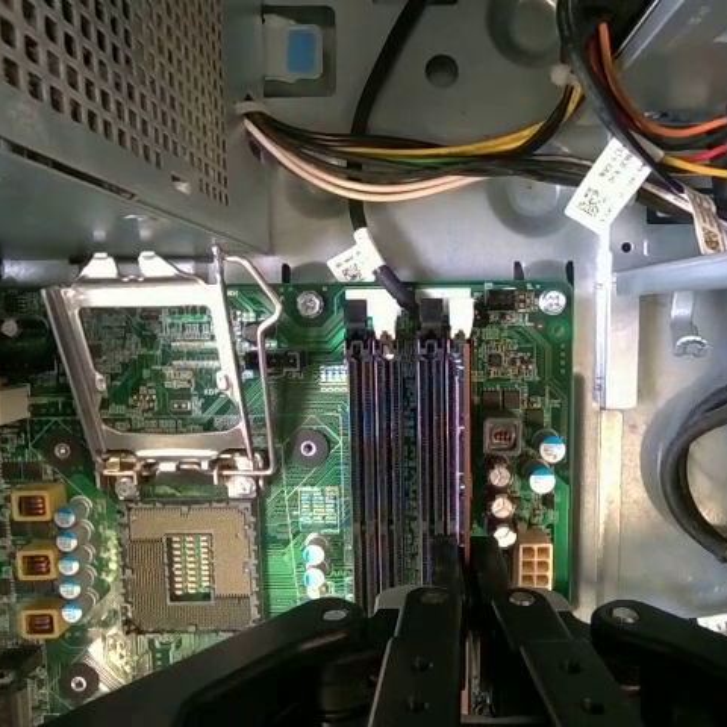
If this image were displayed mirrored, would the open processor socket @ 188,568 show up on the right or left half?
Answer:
Right
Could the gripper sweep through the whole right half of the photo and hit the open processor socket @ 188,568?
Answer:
No
